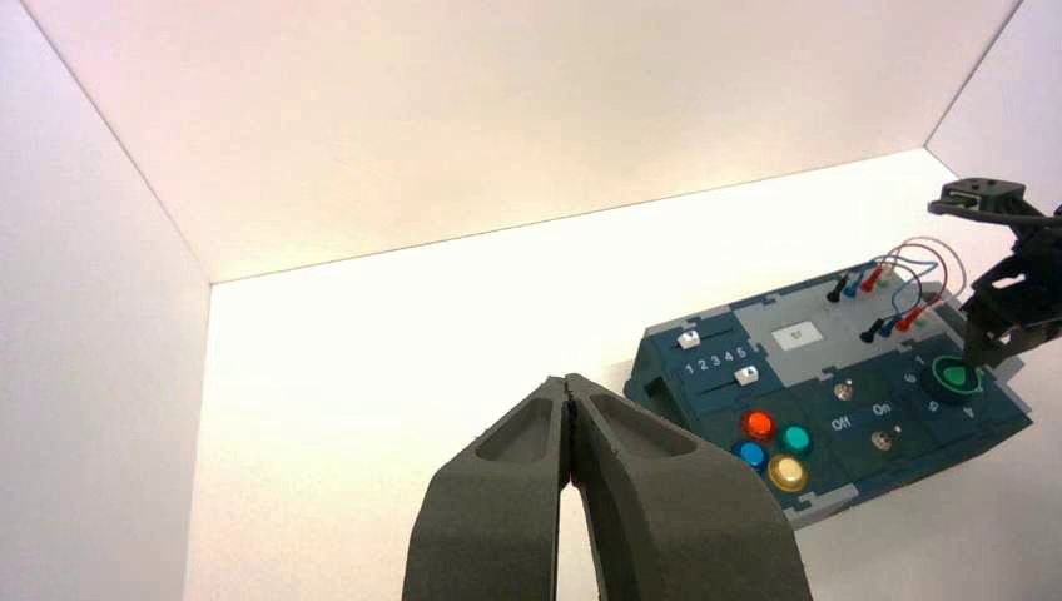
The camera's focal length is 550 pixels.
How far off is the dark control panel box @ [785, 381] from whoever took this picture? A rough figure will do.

0.53 meters.

